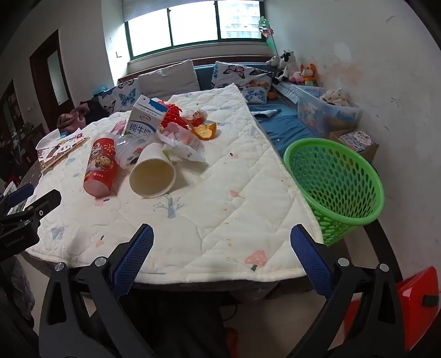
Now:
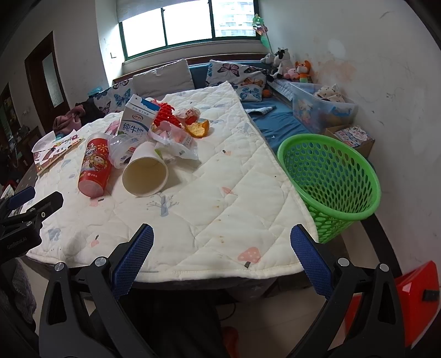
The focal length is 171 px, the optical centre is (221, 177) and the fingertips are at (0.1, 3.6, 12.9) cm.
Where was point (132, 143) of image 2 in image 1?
[139, 143]
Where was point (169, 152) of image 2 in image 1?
[176, 153]
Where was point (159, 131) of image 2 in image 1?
[166, 132]
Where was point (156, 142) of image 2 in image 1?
[164, 143]
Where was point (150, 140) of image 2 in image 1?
[157, 141]
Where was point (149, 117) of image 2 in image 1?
[156, 118]
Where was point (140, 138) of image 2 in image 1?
[147, 139]
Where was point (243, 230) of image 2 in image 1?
[250, 234]
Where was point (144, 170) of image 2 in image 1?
[151, 171]
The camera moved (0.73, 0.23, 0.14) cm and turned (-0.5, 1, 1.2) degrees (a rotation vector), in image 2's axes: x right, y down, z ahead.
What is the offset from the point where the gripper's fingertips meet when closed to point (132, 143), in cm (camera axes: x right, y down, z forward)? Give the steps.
Match in image 1: (139, 143)
Lens distortion: too large to triangulate
Depth by eye ≈ 28.5 cm
Right of the camera ≈ -16.9 cm
Down from the camera ≈ -6.6 cm
Offset = (right, down, depth) − fingertips = (-16.9, -6.6, 28.5) − (0.1, 3.6, 12.9) = (-17.0, -10.2, 15.6) cm
Is that point where the fingertips would close? no
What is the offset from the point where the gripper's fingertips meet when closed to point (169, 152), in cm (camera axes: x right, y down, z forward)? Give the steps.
Match in image 1: (176, 153)
Lens distortion: small
Corrected for the turn = (176, 153) rotated by (0.5, -1, -1.2) degrees = (172, 152)
Shift in x = 172 − 169 = 3 px, too small to triangulate
Depth by eye ≈ 25.9 cm
Right of the camera ≈ -8.3 cm
Down from the camera ≈ -4.1 cm
Offset = (right, down, depth) − fingertips = (-8.3, -4.1, 25.9) − (0.1, 3.6, 12.9) = (-8.4, -7.7, 13.0) cm
Is that point where the fingertips would close? no
